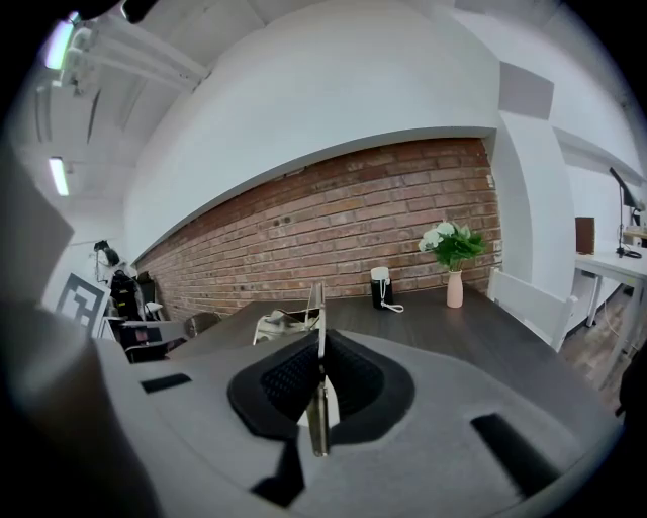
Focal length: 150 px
From the lens, the spot at pixel (430, 223) is about 0.58 m away.
Taking the spot at pixel (240, 314) as the reference, the spot at pixel (199, 221) is farther away by 0.27 m.
The camera is separated from the spot at pixel (221, 126) by 0.66 m.
